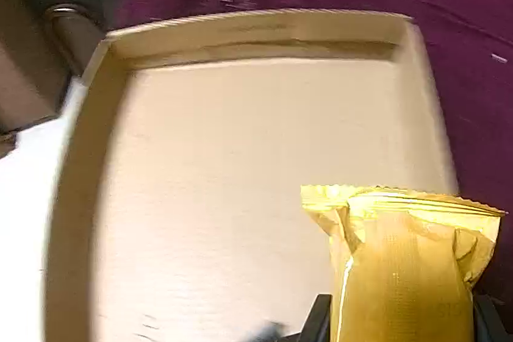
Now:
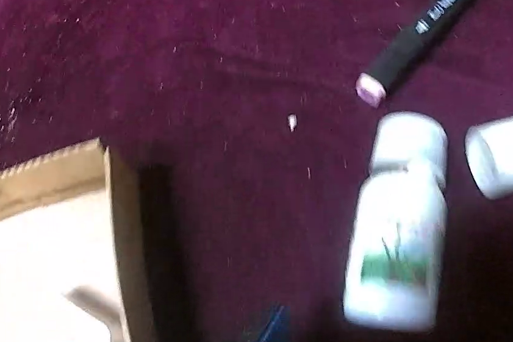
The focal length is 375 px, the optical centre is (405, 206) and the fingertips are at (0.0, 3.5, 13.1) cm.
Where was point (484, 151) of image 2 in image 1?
out of view
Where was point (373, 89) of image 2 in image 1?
out of view
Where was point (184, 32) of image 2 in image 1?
out of view
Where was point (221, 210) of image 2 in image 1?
[458, 88]
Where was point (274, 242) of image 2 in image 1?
[495, 110]
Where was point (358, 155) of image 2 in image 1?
out of view
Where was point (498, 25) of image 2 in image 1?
out of view
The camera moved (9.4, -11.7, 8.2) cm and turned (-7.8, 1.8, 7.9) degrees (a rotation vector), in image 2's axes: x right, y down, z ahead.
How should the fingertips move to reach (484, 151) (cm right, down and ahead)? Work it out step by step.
Match in image 1: out of view, so can't triangulate
Depth by eye: about 15.5 cm
Right of the camera = (x - centre x) * depth / focal length = (484 - 405) * 15.5 / 375 = 3.3 cm
Down from the camera = (y - centre y) * depth / focal length = (151 - 206) * 15.5 / 375 = -2.3 cm
Offset = (right, down, depth) - fingertips = (3.3, -2.3, 15.5) - (0.0, 3.5, 13.1) = (3.3, -5.8, 2.4) cm
If I closed now, would that point be between the fingertips? no
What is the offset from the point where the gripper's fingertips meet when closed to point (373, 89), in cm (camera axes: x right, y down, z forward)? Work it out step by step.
Match in image 1: out of view, so can't triangulate
Depth by eye: about 16.3 cm
Right of the camera: about -1.5 cm
Down from the camera: about -5.3 cm
Offset = (right, down, depth) - fingertips = (-1.5, -5.3, 16.3) - (0.0, 3.5, 13.1) = (-1.5, -8.8, 3.2) cm
If I closed now, would that point be between the fingertips? no
